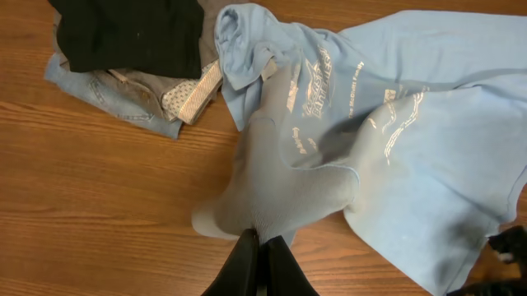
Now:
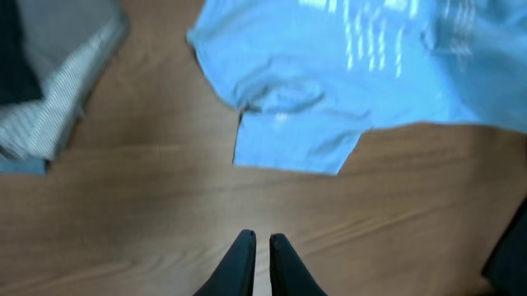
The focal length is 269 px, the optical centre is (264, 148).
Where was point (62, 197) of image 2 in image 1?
[179, 162]
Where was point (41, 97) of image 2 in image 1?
[199, 78]
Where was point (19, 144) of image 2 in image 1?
[174, 107]
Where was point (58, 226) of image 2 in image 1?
[170, 184]
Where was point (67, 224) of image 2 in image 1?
[176, 184]
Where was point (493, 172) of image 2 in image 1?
out of view
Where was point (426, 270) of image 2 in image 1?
out of view
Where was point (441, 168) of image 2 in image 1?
out of view
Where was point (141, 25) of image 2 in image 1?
hidden
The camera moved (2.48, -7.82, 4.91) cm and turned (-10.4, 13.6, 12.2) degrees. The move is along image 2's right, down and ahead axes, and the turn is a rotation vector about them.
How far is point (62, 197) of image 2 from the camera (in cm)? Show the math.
In image 1: (179, 162)
Lens distortion: small
Without the rotation = (179, 162) rotated by (10.4, -13.6, -12.2) degrees = (102, 139)
Shift in y = 139 - 197 = -58 px
Pixels from centre = 139 - 148 = -9 px
Depth = (focal length · move down - pixels from centre · move ahead) / shift = (269 · (-7.82) - (-9) · 4.91) / (-58) = (-2103.58 - (-44.19)) / (-58) = -2059.39 / (-58) = 35.5 cm
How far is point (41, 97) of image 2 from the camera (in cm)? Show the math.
In image 1: (199, 78)
Lens distortion: small
Without the rotation = (199, 78) rotated by (10.4, -13.6, -12.2) degrees = (97, 38)
Shift in y = 38 - 97 = -59 px
Pixels from centre = 38 - 148 = -110 px
Depth = (focal length · move down - pixels from centre · move ahead) / shift = (269 · (-7.82) - (-110) · 4.91) / (-59) = (-2103.58 - (-540.1)) / (-59) = -1563.48 / (-59) = 26.5 cm
